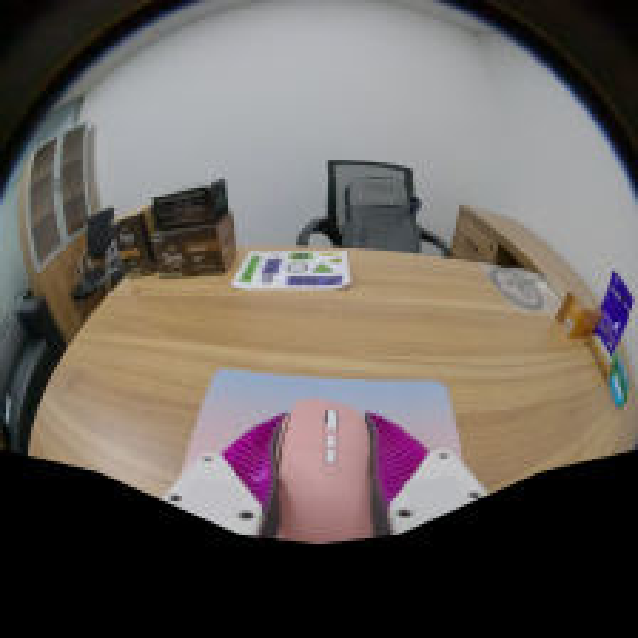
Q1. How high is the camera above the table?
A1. approx. 22.1 cm

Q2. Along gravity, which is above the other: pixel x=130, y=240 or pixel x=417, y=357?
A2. pixel x=130, y=240

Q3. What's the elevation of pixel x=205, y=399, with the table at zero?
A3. approx. 0.0 cm

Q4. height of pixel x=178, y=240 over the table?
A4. approx. 8.0 cm

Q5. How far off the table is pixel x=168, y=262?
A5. approx. 3.7 cm

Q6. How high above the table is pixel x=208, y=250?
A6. approx. 5.3 cm

